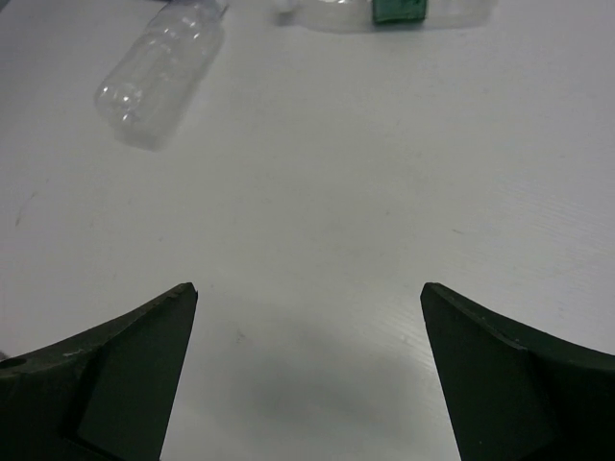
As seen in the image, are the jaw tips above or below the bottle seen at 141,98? In the image, the jaw tips are below the bottle seen at 141,98.
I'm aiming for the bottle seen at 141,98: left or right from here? My answer: left.
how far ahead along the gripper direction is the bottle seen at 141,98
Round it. About 33 cm along the axis.
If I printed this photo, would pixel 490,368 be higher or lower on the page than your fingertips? In the photo, pixel 490,368 appears lower than the fingertips.
